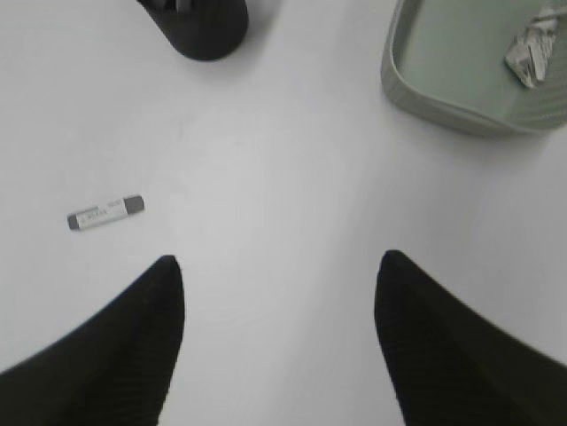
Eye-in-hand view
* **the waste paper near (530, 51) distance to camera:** 37.1cm
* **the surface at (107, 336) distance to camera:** 7.9cm
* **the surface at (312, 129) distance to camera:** 39.6cm
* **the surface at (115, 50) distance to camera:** 40.3cm
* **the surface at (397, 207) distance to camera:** 39.2cm
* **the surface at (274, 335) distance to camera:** 39.1cm
